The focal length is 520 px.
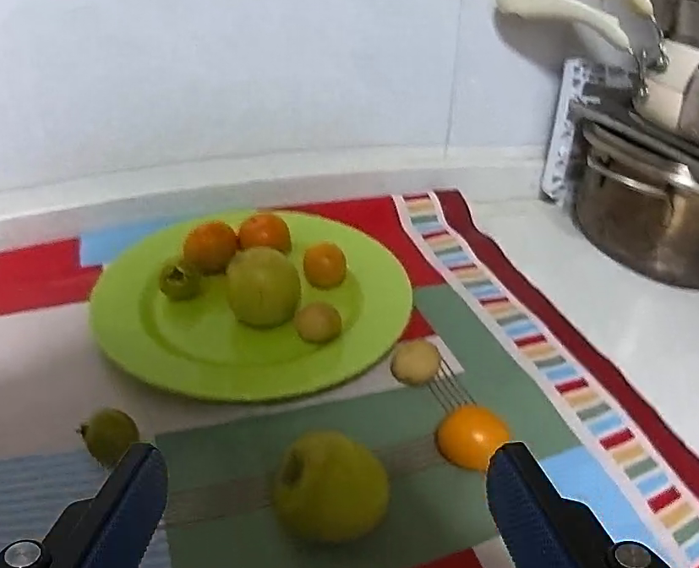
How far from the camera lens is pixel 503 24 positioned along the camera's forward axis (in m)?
0.458

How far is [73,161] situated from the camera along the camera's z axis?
39.3 cm

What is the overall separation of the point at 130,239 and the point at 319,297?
0.582 ft

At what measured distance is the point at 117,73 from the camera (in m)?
0.369

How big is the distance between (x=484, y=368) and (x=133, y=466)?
25.8 centimetres

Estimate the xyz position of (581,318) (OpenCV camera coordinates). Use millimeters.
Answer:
(181, 25, 378)

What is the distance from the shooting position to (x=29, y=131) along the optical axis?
363mm

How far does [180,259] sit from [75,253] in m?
0.098

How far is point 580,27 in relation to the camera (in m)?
0.485

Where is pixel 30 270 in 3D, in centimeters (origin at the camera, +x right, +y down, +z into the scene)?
(-26.3, -1.3, 37.2)

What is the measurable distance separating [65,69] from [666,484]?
20.13 inches

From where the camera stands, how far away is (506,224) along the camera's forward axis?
50.8 centimetres

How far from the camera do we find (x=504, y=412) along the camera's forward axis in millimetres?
289

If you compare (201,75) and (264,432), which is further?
(201,75)

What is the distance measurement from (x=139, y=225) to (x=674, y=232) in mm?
476

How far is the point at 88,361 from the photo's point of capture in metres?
0.302

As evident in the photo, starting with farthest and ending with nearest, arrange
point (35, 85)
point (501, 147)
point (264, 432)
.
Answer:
point (501, 147), point (35, 85), point (264, 432)

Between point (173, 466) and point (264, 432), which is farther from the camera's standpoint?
point (264, 432)

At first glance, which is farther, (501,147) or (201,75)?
(501,147)

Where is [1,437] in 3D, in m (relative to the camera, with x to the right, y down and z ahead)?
(-0.199, 0.086, 0.240)

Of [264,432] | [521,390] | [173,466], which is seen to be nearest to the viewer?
[173,466]

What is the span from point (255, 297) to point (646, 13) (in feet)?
1.389

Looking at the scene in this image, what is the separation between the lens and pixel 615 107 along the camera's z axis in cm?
45.8
